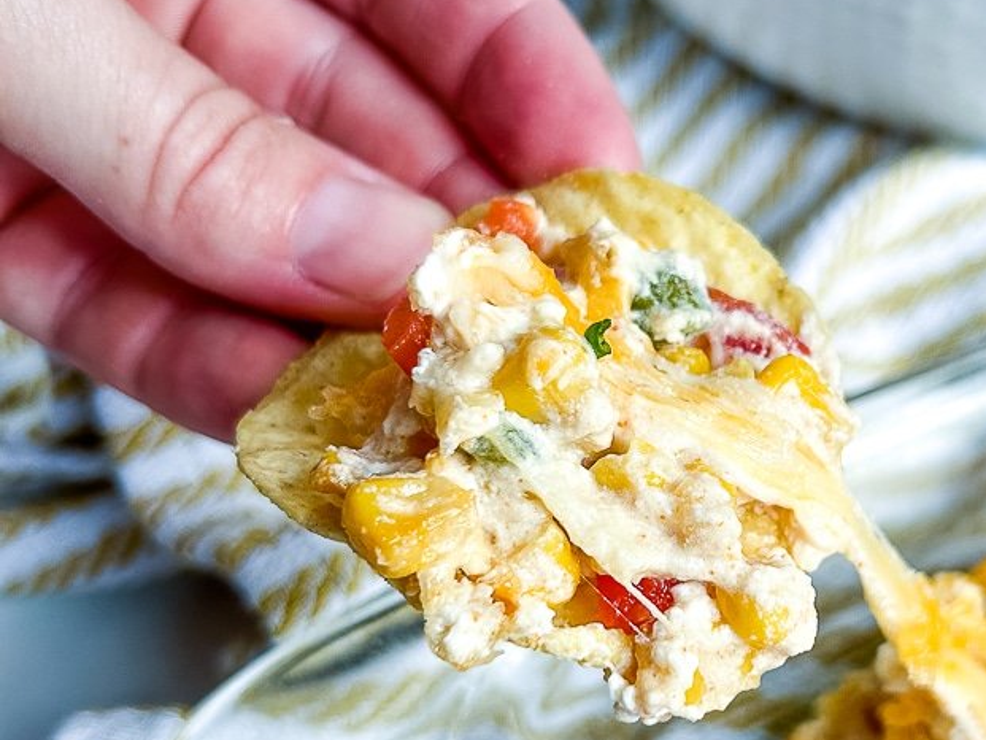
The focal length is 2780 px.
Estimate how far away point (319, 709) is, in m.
0.29
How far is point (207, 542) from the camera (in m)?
0.32
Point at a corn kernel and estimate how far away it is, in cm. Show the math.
Position in the image: (404, 521)
Opposite edges: (343, 529), (469, 510)
Apparent size = √((469 − 343)² + (529 − 510)²) = 127 px
Real size ≈ 1.1 cm
Depth = focal length × real size / apparent size = 2780 × 1.1 / 127 = 24.1 cm
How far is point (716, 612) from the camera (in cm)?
24.8
